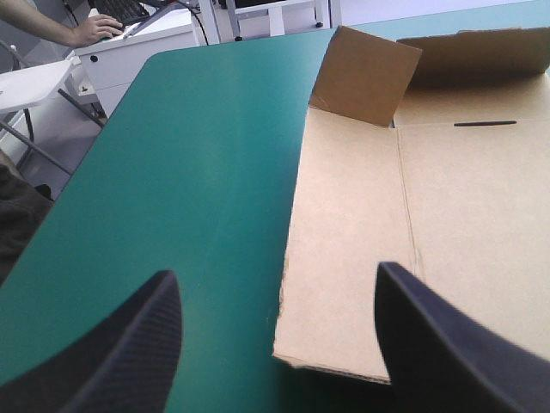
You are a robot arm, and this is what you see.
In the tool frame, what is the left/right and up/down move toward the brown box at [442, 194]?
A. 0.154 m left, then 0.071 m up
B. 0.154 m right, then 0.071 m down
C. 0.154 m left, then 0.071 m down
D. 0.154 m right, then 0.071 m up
B
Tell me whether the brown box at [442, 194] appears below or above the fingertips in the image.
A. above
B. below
A
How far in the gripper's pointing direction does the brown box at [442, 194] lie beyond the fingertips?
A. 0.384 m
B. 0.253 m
B
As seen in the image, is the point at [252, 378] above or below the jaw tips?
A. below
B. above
A
